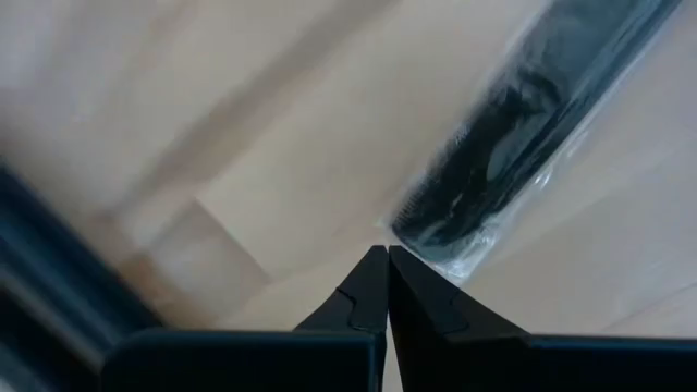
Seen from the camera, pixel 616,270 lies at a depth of 12.9 centimeters.
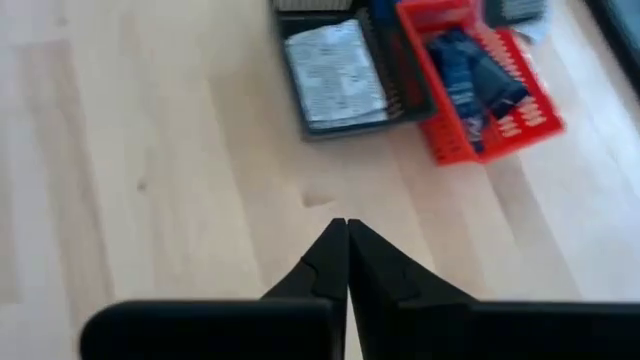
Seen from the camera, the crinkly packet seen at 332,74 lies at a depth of 28.6 centimeters.
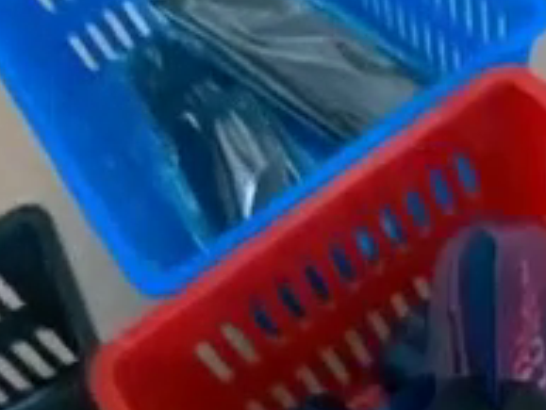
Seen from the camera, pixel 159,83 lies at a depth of 30.6 centimeters.
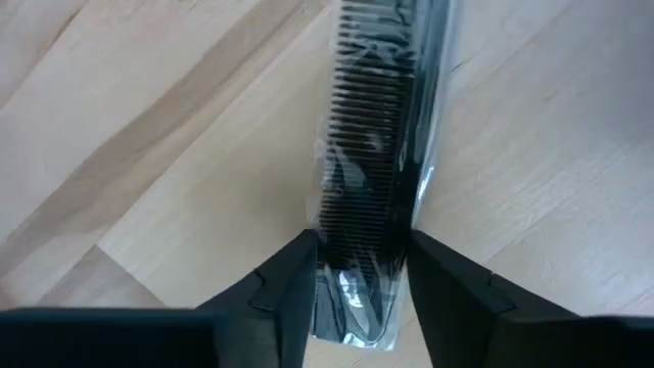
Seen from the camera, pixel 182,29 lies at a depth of 8.2 centimeters.
